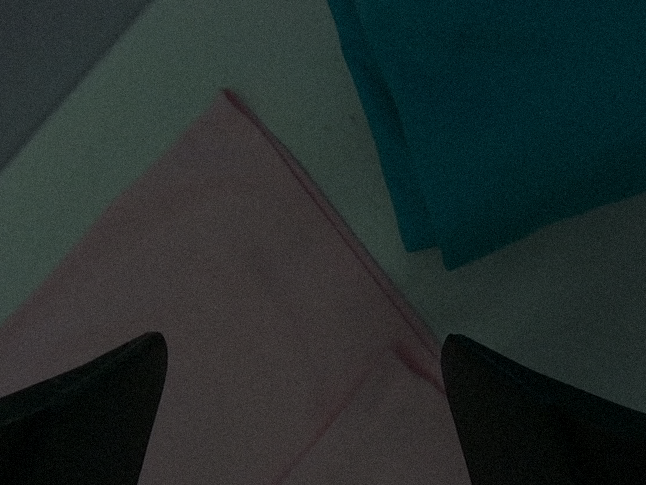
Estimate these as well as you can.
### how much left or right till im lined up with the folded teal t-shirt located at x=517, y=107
Right 9.6cm

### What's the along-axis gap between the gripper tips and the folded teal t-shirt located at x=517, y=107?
10.5cm

